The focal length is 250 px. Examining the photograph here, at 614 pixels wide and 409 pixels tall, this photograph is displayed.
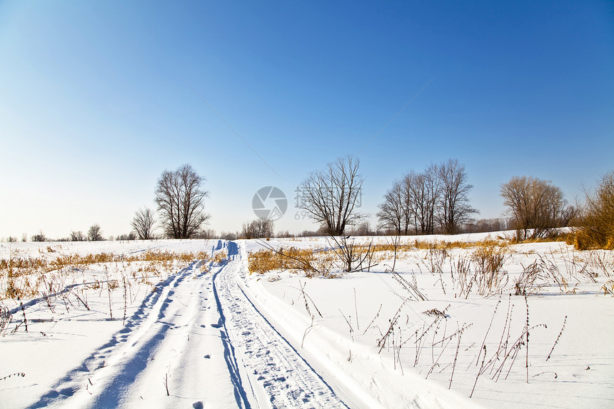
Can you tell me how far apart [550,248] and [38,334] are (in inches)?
557

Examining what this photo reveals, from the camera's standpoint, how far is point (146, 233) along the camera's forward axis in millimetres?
45938

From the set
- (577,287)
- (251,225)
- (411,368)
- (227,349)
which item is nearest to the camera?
(411,368)

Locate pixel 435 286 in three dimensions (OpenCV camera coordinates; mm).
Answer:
(2481, 1589, 4840)

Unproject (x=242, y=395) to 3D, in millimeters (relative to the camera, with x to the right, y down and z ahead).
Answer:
(-535, 1585, 2070)

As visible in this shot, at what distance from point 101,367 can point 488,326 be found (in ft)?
12.6

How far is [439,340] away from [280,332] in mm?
2066

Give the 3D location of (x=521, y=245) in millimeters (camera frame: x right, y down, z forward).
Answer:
(10452, 1983, 12180)

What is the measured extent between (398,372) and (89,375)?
2.62m

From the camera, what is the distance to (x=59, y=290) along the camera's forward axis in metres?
4.91

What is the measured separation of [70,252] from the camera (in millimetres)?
15953

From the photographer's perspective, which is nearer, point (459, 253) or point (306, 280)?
point (306, 280)

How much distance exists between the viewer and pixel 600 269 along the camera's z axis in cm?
505

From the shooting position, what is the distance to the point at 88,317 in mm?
3623

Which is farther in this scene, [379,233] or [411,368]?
[379,233]

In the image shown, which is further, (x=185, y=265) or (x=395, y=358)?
(x=185, y=265)

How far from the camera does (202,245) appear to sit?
70.6 ft

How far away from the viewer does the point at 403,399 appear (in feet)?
6.41

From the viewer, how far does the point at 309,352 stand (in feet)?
9.74

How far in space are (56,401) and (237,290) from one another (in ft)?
15.9

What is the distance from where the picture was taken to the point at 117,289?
5625 mm

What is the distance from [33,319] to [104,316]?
30.3 inches

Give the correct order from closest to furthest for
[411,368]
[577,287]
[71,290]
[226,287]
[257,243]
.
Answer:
1. [411,368]
2. [577,287]
3. [71,290]
4. [226,287]
5. [257,243]
